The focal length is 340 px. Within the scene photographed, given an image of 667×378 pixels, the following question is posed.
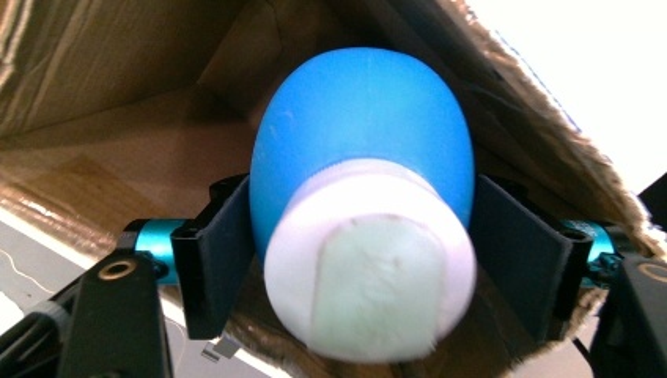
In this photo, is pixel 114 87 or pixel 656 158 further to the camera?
pixel 656 158

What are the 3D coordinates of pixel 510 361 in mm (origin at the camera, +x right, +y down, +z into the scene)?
(44, 43, 84)

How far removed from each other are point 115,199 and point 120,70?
1.89 inches

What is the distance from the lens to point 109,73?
11.0cm

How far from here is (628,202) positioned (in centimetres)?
7.9

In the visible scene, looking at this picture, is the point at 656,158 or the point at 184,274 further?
the point at 656,158

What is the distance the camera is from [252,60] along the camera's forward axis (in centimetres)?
21.2

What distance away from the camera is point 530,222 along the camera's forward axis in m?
0.074

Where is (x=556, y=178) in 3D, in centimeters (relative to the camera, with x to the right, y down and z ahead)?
(5.8, -0.2, 8.8)

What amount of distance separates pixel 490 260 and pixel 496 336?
0.084 feet

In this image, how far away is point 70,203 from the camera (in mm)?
85

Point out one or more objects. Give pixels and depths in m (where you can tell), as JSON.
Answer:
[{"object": "white cap", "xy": [370, 259]}, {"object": "blue bottle", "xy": [361, 142], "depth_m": 0.070}]

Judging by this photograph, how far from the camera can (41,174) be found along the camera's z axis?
8.5 cm

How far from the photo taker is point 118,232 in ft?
0.286

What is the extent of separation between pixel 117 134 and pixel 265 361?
90mm

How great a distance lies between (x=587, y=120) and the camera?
0.763ft

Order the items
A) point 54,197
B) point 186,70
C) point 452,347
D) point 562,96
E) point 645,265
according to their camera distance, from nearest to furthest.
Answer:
point 645,265
point 54,197
point 452,347
point 186,70
point 562,96

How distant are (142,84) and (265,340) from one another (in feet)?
0.373
